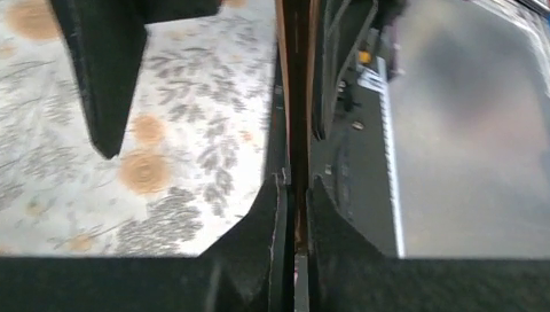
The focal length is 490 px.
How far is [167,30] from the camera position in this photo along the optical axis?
512 mm

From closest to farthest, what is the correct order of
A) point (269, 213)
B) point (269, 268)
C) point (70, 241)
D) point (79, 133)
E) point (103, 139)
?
point (269, 268) → point (269, 213) → point (103, 139) → point (70, 241) → point (79, 133)

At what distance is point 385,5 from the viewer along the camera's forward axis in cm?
53.0

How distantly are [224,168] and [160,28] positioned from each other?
165mm

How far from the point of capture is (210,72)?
51.1 cm

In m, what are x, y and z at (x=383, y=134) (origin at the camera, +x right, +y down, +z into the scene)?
(0.130, -0.026, 0.583)

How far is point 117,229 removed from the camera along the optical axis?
0.395m

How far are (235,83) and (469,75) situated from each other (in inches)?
16.37

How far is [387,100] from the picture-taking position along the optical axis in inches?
24.41

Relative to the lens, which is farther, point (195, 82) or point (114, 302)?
point (195, 82)

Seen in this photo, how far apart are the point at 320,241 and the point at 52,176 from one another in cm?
34.9

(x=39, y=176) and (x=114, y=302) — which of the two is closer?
(x=114, y=302)

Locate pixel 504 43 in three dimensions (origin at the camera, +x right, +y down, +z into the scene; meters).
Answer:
(0.418, -0.205, 0.856)

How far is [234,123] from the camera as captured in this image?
19.46 inches

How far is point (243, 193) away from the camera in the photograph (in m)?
0.462

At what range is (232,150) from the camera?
47.9cm

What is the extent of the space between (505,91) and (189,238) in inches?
23.50

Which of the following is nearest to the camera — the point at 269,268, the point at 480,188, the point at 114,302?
the point at 114,302

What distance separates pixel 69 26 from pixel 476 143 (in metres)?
0.599

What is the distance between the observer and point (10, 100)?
1.326 feet

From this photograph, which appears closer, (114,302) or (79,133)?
(114,302)

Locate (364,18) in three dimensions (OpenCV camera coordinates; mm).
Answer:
(40, -60, 211)

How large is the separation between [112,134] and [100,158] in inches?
8.85
